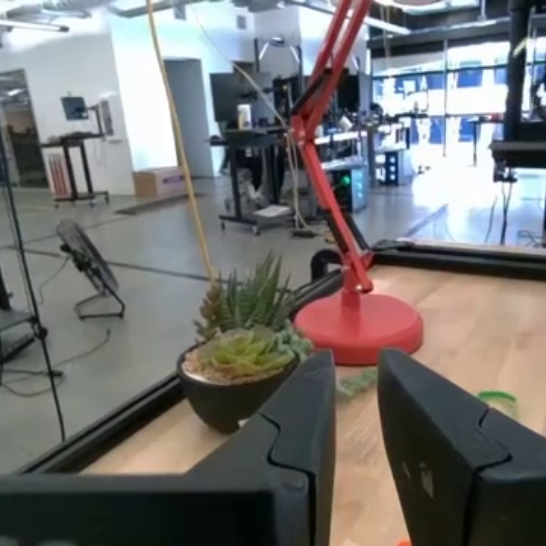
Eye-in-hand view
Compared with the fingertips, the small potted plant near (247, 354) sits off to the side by 5.7 centimeters to the left.
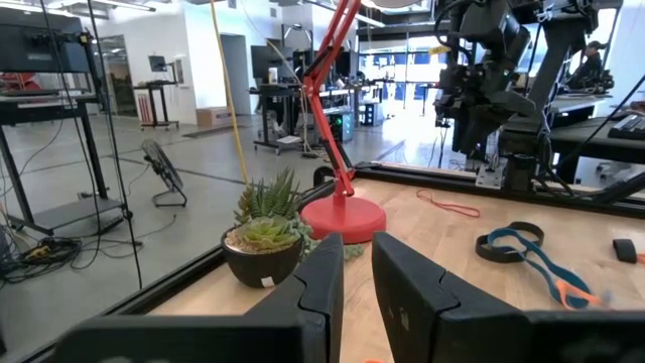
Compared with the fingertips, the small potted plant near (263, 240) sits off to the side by 8.1 centimeters to the left.
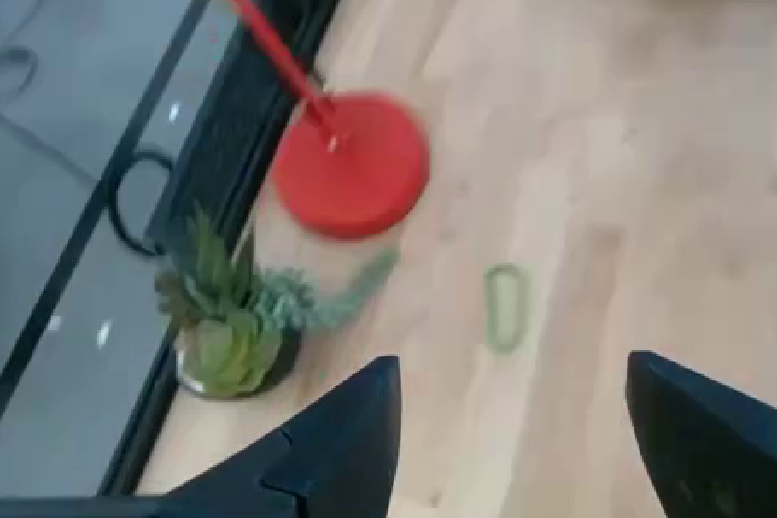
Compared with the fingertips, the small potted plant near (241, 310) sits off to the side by 17.6 centimeters to the left.
